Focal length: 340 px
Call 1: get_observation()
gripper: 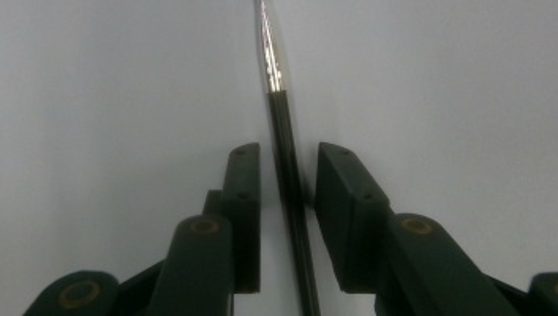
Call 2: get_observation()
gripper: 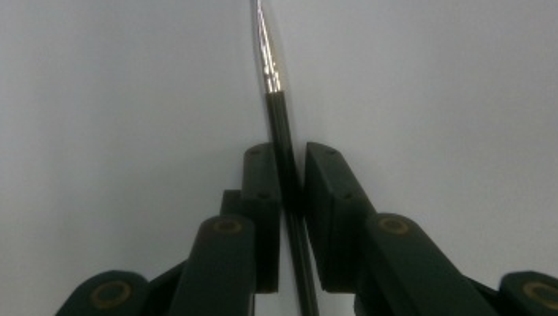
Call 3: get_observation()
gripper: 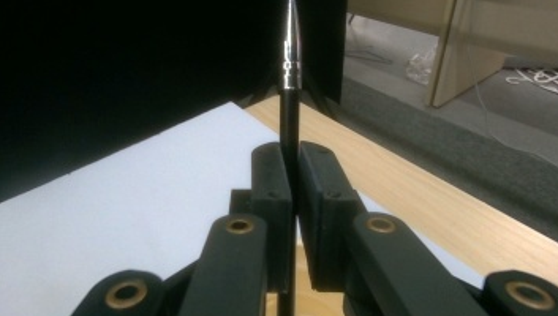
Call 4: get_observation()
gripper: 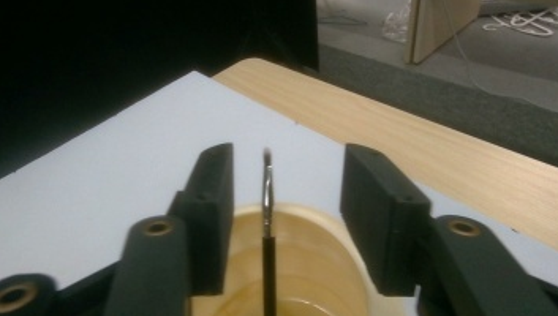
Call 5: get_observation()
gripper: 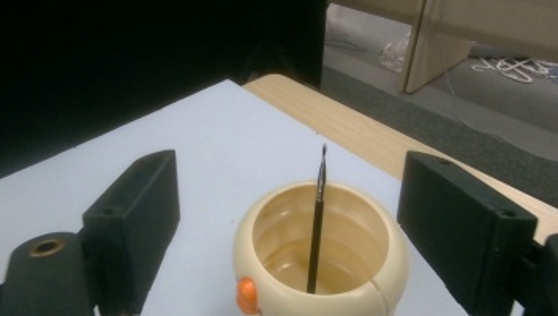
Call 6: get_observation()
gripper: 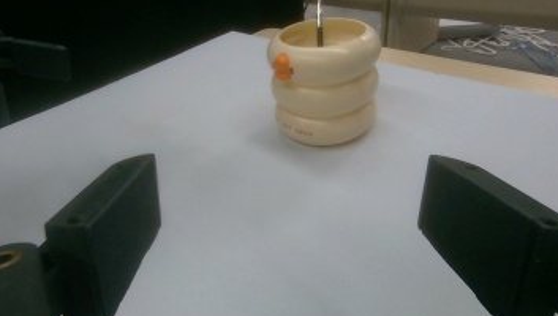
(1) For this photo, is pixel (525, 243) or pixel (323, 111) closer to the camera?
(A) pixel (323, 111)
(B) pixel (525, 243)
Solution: B
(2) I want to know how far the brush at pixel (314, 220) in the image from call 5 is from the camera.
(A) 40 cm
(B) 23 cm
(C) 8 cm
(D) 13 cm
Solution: B
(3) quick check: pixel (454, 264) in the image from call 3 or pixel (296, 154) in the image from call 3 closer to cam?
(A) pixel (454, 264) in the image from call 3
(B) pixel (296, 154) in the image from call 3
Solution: B
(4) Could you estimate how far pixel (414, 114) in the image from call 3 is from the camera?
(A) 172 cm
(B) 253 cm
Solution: A
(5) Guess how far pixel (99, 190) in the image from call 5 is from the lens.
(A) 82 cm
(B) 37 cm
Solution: B
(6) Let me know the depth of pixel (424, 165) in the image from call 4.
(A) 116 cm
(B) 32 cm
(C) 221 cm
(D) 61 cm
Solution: B
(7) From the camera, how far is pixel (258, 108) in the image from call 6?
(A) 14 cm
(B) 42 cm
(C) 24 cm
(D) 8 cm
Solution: B
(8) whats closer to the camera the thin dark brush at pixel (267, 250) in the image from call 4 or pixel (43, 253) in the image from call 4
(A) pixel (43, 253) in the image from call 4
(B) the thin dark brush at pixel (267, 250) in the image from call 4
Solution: B
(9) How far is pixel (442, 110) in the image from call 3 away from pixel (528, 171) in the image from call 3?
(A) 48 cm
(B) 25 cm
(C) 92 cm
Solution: A
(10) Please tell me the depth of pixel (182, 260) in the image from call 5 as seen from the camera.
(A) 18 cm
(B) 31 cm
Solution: B
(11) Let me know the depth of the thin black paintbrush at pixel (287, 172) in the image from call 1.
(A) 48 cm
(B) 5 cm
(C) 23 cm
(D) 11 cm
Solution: D
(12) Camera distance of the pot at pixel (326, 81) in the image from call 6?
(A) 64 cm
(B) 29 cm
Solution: B
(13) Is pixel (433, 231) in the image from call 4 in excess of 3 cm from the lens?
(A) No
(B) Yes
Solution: B
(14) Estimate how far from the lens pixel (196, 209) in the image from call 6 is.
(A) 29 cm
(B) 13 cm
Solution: A
